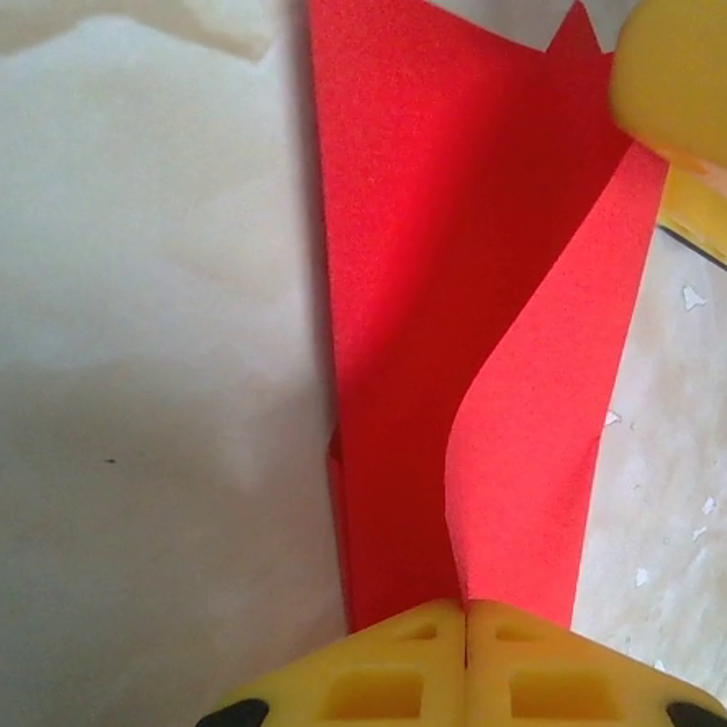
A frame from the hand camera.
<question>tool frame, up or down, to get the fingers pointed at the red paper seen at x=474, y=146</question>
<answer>up</answer>
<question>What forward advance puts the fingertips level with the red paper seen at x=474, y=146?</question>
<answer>1.5 in</answer>
